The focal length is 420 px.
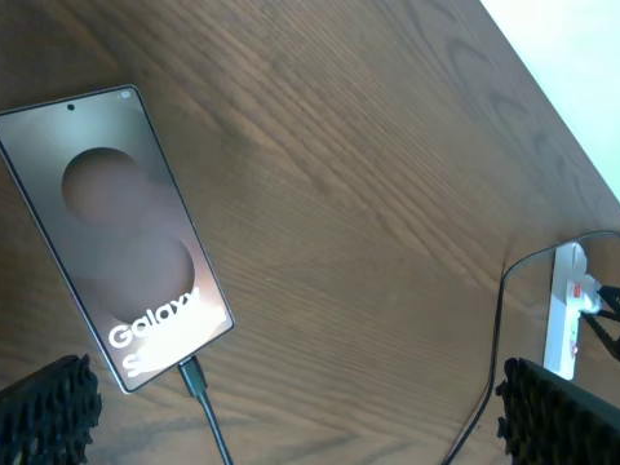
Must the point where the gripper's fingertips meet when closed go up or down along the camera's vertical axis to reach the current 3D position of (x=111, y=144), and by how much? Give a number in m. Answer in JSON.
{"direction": "up", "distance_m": 0.083}

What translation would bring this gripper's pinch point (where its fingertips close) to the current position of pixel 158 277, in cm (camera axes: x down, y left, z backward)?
(-0.7, 9.0, -15.7)

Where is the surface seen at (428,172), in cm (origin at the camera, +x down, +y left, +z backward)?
(-6.4, -12.5, -44.8)

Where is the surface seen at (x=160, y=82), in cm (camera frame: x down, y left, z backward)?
(-9.4, 9.4, -26.2)

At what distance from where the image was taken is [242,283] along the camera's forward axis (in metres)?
0.294

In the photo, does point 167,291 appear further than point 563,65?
No

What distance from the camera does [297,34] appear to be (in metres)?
0.338

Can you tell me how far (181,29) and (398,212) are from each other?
0.247 metres

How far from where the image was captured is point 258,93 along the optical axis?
12.21 inches

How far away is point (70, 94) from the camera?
22.9cm

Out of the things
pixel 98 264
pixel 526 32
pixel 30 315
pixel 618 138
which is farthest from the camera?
pixel 618 138

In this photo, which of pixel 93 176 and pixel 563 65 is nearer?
pixel 93 176

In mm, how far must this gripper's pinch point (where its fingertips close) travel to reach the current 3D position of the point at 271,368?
223

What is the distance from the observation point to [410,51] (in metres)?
0.437

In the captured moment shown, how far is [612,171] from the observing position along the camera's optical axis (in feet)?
2.709

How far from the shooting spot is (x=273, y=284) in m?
0.311

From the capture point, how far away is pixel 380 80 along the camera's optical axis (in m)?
0.403

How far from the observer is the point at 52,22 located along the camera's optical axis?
0.224 m

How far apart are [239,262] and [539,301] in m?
0.514

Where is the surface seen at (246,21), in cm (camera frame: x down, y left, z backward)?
(-15.4, 4.7, -30.5)

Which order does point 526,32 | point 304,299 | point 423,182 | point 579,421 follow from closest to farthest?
1. point 579,421
2. point 304,299
3. point 423,182
4. point 526,32

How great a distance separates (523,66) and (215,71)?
0.531 metres

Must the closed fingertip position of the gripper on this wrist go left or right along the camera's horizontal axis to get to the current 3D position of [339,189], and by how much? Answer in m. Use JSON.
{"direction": "right", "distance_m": 0.026}

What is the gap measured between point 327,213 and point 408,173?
122mm

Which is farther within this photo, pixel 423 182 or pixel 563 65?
pixel 563 65

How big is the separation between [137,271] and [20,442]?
0.182 metres

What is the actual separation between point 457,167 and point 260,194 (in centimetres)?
27.9
